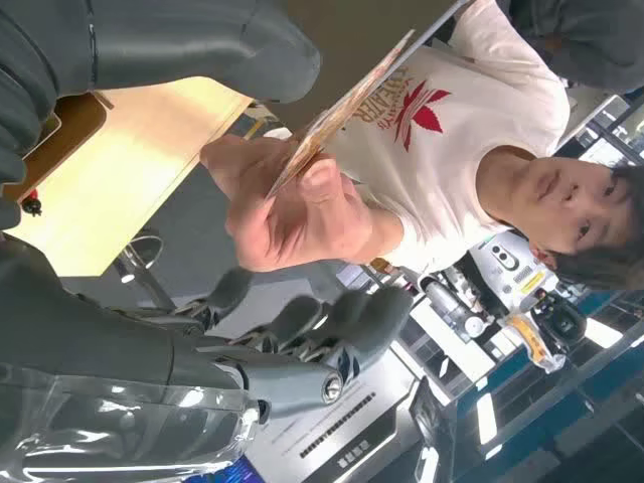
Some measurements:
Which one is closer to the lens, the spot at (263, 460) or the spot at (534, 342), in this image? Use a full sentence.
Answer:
Comparing how far the spot at (263, 460) and the spot at (534, 342) are from the camera, the nearer is the spot at (534, 342).
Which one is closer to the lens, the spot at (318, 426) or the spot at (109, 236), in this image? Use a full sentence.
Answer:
Comparing how far the spot at (318, 426) and the spot at (109, 236) are from the camera, the nearer is the spot at (109, 236).
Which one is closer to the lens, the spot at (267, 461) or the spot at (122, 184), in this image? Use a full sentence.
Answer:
Comparing how far the spot at (267, 461) and the spot at (122, 184) are from the camera, the nearer is the spot at (122, 184).
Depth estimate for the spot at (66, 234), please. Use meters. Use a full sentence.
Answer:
In this image, the depth of the spot at (66, 234) is roughly 0.55 m.
